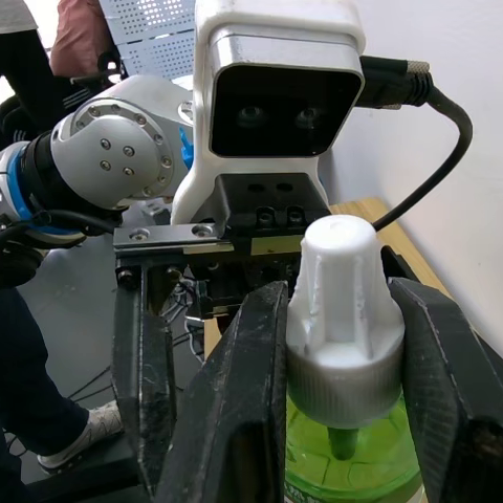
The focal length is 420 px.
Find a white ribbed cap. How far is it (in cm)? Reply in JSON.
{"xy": [341, 315], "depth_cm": 7.8}
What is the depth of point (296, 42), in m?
0.10
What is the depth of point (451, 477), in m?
0.06
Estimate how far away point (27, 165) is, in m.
0.23
